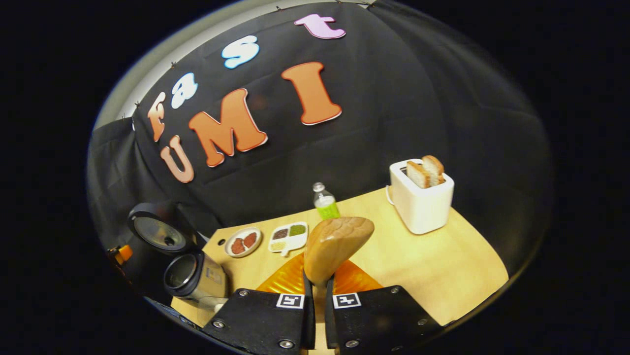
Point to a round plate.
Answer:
(242, 241)

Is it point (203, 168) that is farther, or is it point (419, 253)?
point (203, 168)

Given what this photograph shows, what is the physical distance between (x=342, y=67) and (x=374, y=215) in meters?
0.632

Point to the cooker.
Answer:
[193,276]

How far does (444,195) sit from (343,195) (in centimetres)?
45.9

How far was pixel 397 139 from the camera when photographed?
558mm

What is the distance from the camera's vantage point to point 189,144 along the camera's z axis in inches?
23.23

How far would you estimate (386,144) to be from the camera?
571 mm

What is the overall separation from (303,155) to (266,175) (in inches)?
7.61

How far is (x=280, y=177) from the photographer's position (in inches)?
26.12

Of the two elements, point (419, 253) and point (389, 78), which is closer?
point (419, 253)

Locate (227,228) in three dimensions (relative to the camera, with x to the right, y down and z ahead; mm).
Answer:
(-543, 327, 811)

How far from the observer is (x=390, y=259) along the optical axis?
31.1 centimetres

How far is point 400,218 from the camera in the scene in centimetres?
43.2

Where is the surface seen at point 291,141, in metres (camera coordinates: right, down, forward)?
(-0.098, -0.173, 0.590)

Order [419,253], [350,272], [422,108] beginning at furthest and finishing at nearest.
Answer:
[422,108] > [419,253] > [350,272]

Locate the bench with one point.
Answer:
[443, 276]

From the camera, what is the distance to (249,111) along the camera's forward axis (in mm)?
530

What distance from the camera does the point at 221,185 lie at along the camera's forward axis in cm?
69.5

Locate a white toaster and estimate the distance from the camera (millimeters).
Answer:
[421, 198], 277 millimeters

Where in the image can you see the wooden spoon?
[335,245]

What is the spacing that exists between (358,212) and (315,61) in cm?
67.6
